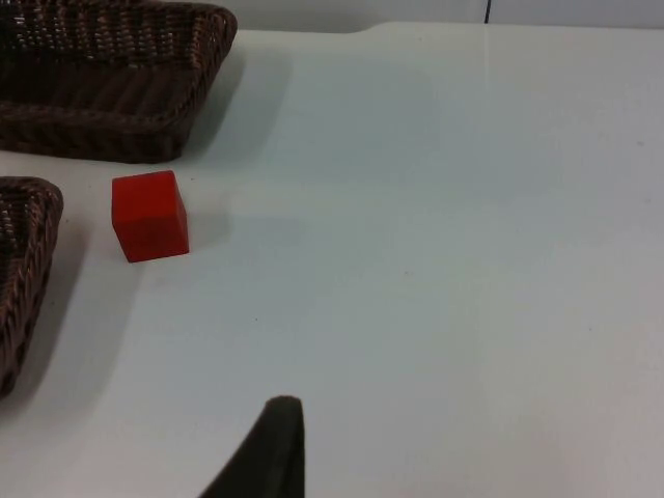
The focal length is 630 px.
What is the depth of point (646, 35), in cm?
69.6
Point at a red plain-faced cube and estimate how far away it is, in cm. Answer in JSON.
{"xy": [148, 213], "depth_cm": 46.9}
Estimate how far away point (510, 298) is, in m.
0.47
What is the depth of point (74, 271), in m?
0.50
